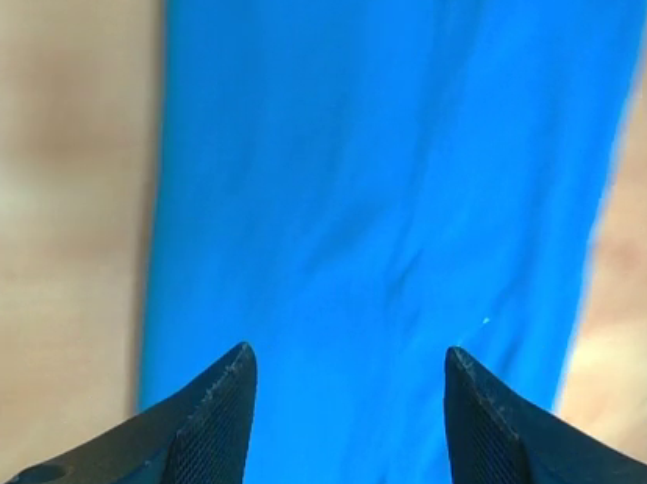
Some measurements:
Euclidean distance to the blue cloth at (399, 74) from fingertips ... 5.3 in
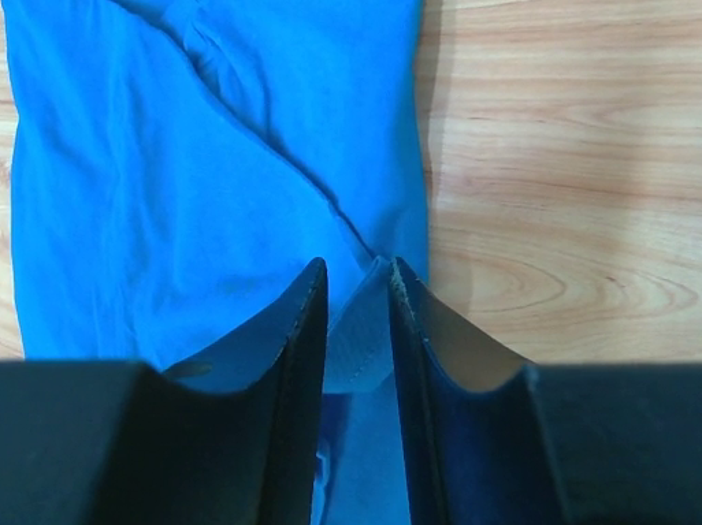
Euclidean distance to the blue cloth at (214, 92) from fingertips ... 3.6 in
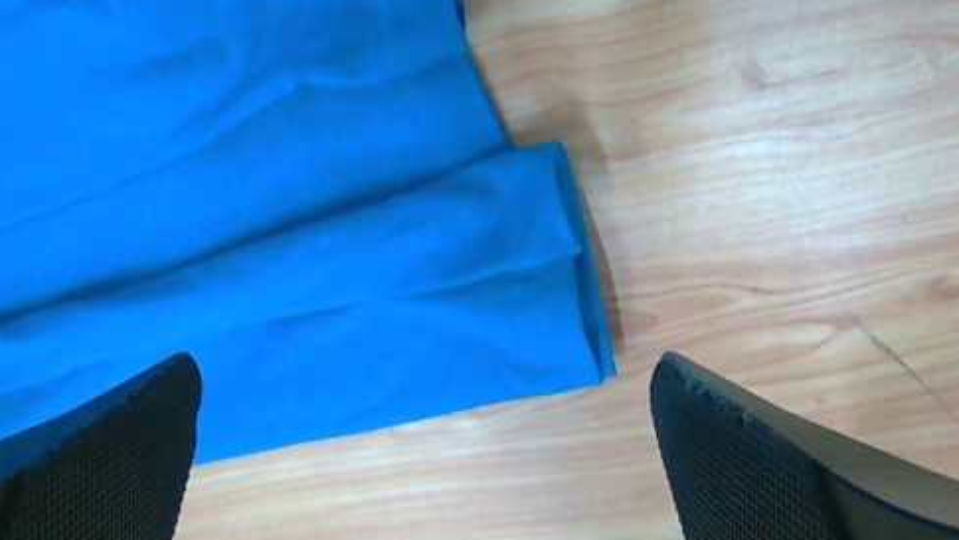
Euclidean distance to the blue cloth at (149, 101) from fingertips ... 5.5 in
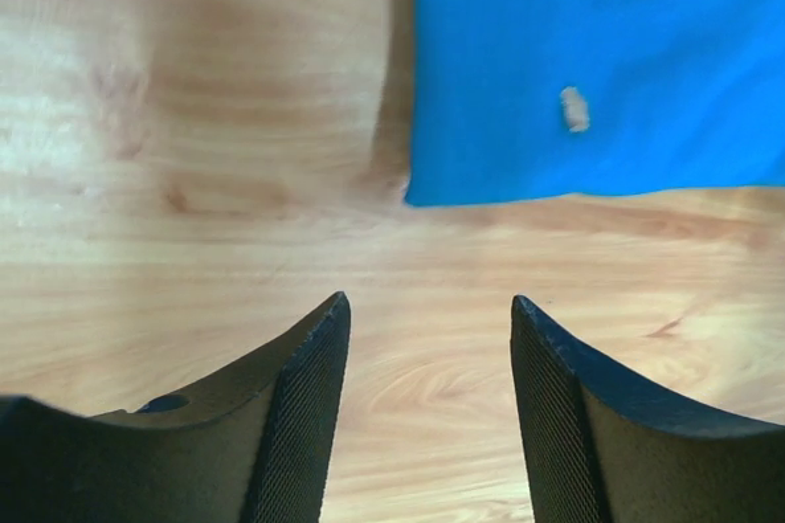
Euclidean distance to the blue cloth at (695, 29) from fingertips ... 6.1 in
